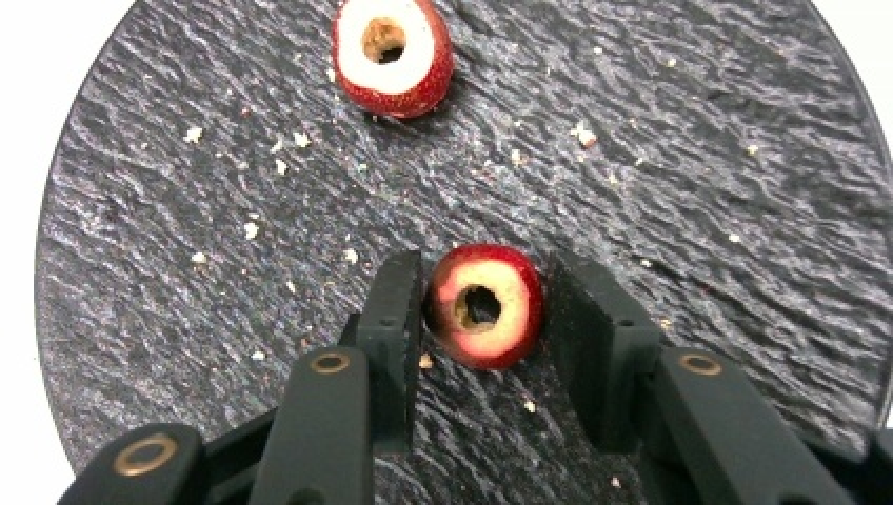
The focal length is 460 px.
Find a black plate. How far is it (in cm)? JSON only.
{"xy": [156, 322], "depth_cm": 12.9}
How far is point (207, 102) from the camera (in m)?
0.13
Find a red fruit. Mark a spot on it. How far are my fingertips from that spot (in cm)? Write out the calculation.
Where the fingertips would meet: at (481, 278), depth ~ 11.2 cm
Red fruit: at (388, 30), depth ~ 10.8 cm
Forward = object depth - fingertip depth = 10.8 - 11.2 = -0.4 cm
Right of the fingertips ~ -2.2 cm
Down from the fingertips ~ -5.9 cm
Straight-line distance = sqrt(forward**2 + right**2 + down**2) = sqrt((-0.4)**2 + (-2.2)**2 + (-5.9)**2) = 6.3 cm
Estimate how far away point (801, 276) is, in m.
0.10
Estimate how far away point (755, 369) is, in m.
0.10
